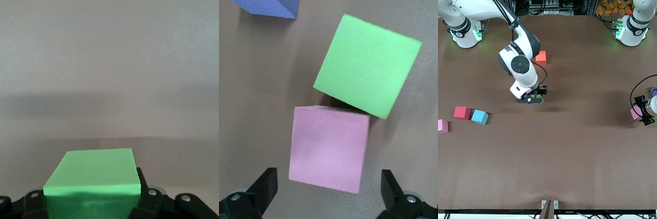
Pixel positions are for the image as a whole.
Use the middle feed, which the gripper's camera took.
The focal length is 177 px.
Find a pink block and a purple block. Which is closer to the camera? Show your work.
Pink block: at (329, 148), depth ≈ 14.3 cm
Purple block: at (268, 7), depth ≈ 17.8 cm
Depths: 14.3 < 17.8
Closer to the camera: pink block
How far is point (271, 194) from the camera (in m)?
0.14
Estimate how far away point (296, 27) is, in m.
0.20
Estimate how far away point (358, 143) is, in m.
0.14
